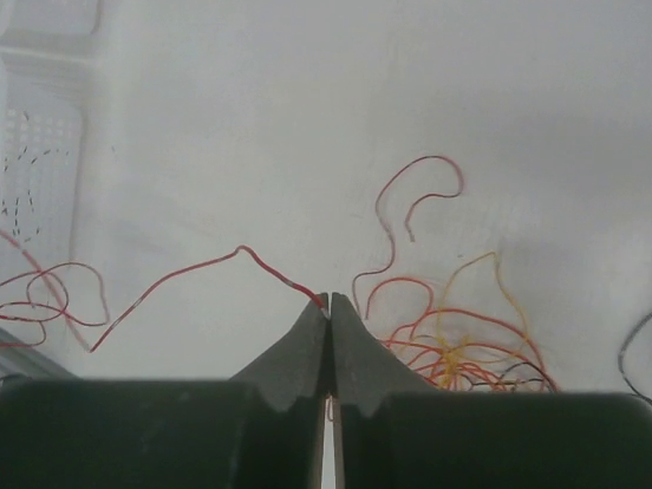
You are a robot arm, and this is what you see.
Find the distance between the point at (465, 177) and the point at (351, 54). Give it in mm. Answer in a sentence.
The distance from the point at (465, 177) to the point at (351, 54) is 134 mm.
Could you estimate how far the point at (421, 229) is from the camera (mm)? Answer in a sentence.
The camera is separated from the point at (421, 229) by 340 mm.
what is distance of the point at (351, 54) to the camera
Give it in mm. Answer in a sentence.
The camera sees the point at (351, 54) at a depth of 363 mm.
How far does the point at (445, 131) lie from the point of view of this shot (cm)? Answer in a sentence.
From the viewpoint of this photo, the point at (445, 131) is 33.0 cm away.
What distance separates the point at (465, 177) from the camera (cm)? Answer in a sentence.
The estimated depth of the point at (465, 177) from the camera is 32.4 cm.
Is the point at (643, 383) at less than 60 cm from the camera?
Yes.
